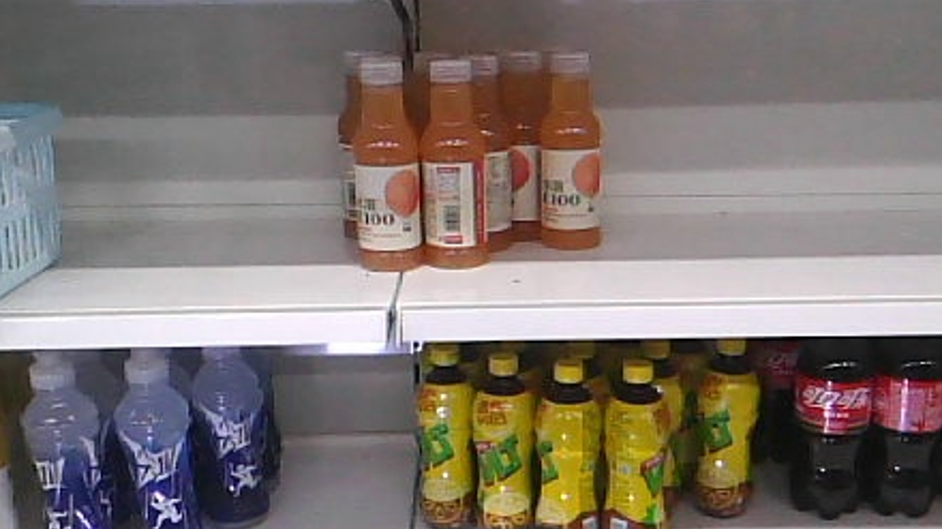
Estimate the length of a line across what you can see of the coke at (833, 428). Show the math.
Real size ≈ 6.7 cm
Edge pixels: (799, 427), (865, 430)
Apparent size = √((865 - 799)² + (430 - 427)²) = 66 px
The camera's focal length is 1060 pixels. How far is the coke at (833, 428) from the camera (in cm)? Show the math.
Distance = focal length × real size / apparent size = 1060 × 6.7 / 66 = 107.6 cm
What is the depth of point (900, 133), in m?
1.222
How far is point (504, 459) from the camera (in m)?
1.077
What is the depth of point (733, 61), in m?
1.199
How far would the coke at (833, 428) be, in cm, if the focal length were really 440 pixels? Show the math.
Distance = focal length × real size / apparent size = 440 × 6.7 / 66 = 44.7 cm
